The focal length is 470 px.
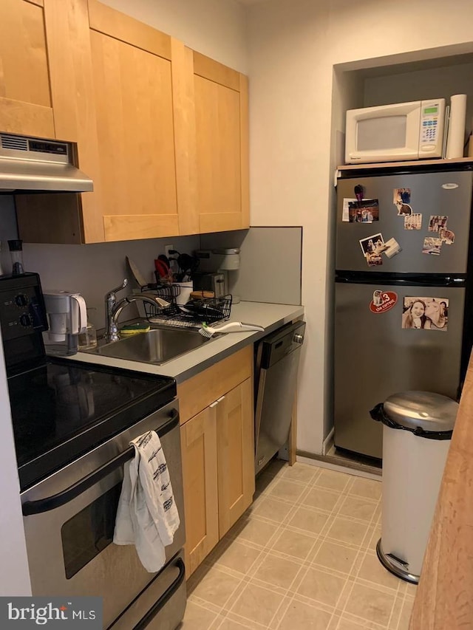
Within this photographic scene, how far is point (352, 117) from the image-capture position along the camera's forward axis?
7.87 feet

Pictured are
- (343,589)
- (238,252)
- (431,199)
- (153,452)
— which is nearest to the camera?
(153,452)

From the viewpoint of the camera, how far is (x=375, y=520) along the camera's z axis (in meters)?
2.27

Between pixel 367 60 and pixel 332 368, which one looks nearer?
pixel 367 60

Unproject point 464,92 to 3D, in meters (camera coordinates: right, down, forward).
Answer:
(1.27, -1.24, 2.64)

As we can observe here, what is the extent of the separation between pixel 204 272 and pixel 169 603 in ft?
5.40

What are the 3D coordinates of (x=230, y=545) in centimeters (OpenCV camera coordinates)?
(-3, 103, 211)

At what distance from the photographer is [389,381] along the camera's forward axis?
2461 mm

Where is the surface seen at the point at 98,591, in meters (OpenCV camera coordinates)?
(-0.37, 0.74, 1.27)

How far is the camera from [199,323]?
2.18 meters

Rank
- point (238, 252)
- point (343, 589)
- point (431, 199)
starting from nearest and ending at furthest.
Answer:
point (343, 589), point (431, 199), point (238, 252)

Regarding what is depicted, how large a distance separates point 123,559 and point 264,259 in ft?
5.82

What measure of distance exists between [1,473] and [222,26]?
2.26 metres

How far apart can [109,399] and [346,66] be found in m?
2.02

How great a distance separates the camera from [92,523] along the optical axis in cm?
125

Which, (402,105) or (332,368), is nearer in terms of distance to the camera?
(402,105)

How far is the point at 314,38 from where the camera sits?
237 centimetres

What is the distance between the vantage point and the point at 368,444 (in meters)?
2.60

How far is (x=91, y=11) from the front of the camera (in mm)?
1547

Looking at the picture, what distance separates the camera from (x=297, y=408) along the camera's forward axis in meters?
2.76

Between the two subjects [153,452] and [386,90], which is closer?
[153,452]

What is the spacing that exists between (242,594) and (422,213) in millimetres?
1835

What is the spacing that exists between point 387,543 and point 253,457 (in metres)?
0.67
